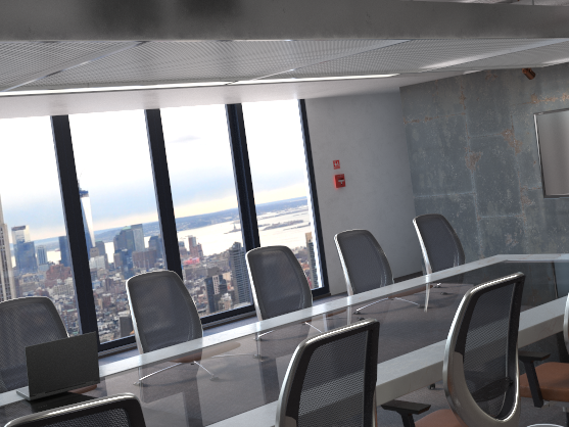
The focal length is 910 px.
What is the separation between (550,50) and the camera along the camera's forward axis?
6.48m

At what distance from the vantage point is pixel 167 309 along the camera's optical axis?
5841mm

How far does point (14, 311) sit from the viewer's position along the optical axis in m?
5.32

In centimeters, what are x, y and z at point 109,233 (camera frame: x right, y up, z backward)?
(-187, -21, -971)

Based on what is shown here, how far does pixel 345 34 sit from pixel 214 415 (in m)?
1.83

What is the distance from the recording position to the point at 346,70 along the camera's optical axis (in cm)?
602

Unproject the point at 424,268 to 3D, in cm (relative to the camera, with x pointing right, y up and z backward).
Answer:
(179, -70, -1158)

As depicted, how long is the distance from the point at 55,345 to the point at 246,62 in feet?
5.78

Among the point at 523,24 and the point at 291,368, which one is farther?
the point at 523,24

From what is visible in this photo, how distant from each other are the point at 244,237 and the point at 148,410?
6.90 m

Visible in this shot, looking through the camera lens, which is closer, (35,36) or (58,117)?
(35,36)

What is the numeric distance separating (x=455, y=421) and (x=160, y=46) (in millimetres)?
2177

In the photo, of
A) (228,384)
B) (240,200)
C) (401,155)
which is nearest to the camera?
(228,384)

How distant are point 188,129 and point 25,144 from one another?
203 centimetres

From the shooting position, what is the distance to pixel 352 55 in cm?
515

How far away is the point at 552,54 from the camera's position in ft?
22.5

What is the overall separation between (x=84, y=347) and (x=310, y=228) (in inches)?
279

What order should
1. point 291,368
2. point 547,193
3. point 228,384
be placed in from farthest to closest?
point 547,193
point 228,384
point 291,368

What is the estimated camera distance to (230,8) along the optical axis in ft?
12.4

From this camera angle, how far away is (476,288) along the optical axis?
3.72 m

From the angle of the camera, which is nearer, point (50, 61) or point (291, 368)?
point (291, 368)

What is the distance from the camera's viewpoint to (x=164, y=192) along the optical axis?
10.2m

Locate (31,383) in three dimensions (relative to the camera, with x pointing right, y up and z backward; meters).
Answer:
(-1.25, -0.84, -4.49)
